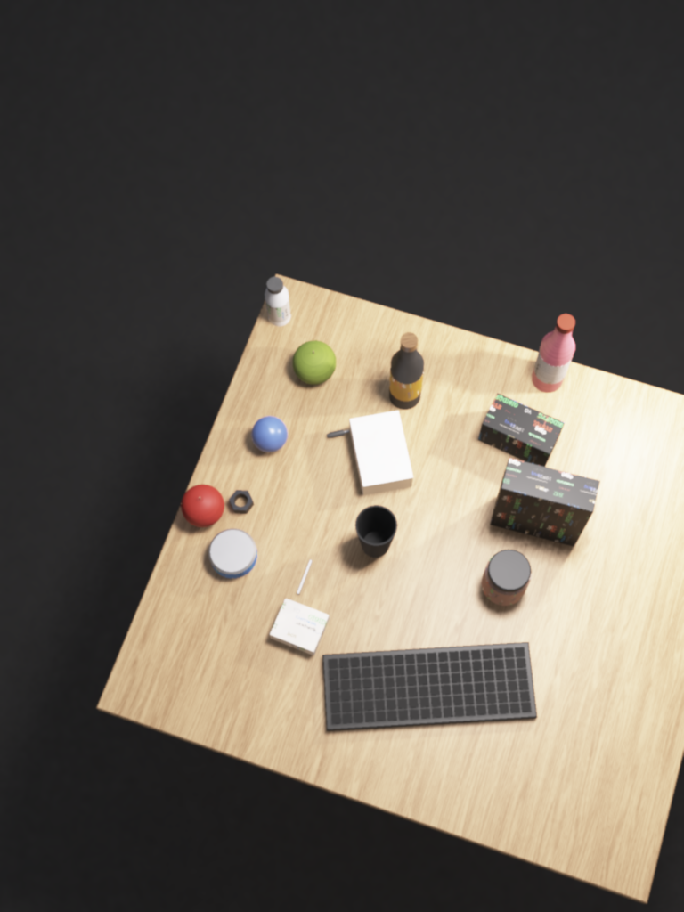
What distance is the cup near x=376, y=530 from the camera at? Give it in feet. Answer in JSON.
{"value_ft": 7.2}

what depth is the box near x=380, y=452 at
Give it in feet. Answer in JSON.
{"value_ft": 7.3}

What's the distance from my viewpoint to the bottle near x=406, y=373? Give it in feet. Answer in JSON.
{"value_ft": 7.1}

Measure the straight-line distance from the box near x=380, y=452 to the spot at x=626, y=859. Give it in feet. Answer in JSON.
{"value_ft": 2.6}

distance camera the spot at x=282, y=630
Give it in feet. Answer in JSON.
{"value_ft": 6.9}

